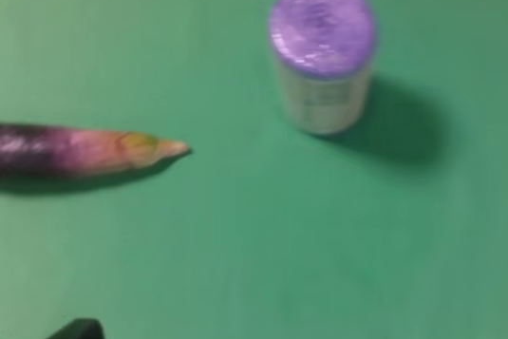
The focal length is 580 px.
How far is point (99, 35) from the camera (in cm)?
46.3
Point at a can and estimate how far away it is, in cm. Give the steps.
Location: (321, 25)
Edges: (276, 64), (375, 44)
Apparent span = sqrt((375 - 276)**2 + (64 - 44)**2) = 101 px
Physical span ~ 5.9 cm
Distance = focal length * physical span / apparent span = 580 * 5.9 / 101 = 33.9 cm
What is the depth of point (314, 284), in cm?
41.5
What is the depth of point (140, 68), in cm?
45.6
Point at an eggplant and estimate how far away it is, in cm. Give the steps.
Location: (49, 151)
Edges: (93, 175), (95, 130)
Apparent span = sqrt((95 - 93)**2 + (175 - 130)**2) = 45 px
Physical span ~ 3.2 cm
Distance = focal length * physical span / apparent span = 580 * 3.2 / 45 = 41.2 cm
